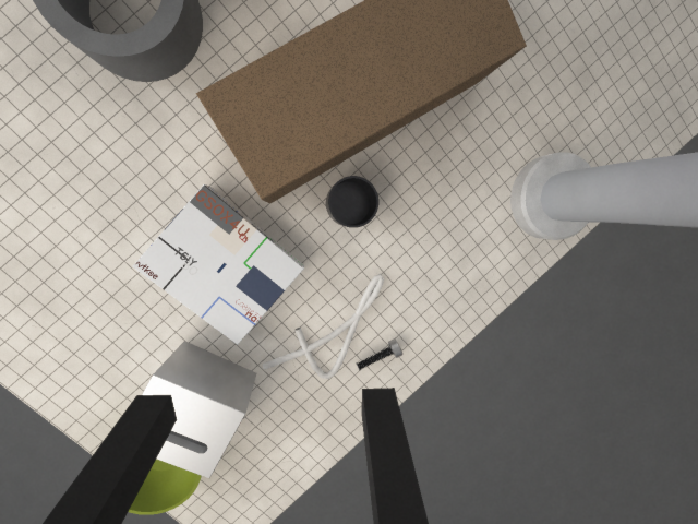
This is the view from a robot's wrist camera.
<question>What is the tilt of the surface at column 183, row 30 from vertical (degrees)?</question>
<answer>0°</answer>
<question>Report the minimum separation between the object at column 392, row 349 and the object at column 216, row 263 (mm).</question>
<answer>107 millimeters</answer>
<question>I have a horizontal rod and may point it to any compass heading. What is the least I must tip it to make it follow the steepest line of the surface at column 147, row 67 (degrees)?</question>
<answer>90°</answer>
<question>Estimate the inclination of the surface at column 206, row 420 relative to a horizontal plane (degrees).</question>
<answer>0°</answer>
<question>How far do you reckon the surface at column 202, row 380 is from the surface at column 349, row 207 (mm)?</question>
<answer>204 millimeters</answer>
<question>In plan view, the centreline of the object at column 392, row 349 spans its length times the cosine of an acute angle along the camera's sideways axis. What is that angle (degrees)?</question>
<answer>24°</answer>
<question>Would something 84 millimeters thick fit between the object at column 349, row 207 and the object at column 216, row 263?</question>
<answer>No</answer>
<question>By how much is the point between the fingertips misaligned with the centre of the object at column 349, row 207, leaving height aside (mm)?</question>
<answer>109 millimeters</answer>
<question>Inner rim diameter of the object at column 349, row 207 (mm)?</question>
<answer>42 millimeters</answer>
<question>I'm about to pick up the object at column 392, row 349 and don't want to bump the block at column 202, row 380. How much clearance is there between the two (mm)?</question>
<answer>102 millimeters</answer>
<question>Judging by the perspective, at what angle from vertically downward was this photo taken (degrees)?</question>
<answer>11°</answer>
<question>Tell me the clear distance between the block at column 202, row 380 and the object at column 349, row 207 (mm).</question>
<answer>174 millimeters</answer>
